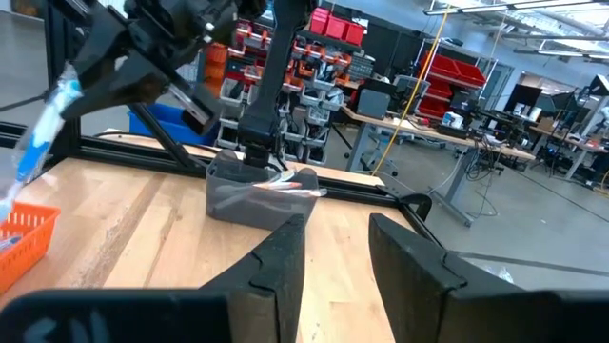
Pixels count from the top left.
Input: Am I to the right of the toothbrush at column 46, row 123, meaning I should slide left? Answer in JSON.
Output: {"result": true}
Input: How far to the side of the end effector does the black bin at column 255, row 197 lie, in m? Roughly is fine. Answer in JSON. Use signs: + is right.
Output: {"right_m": -0.10}
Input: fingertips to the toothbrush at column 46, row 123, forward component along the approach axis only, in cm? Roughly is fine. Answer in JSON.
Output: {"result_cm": 14}
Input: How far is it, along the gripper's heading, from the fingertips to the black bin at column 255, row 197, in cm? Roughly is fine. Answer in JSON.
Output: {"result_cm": 38}
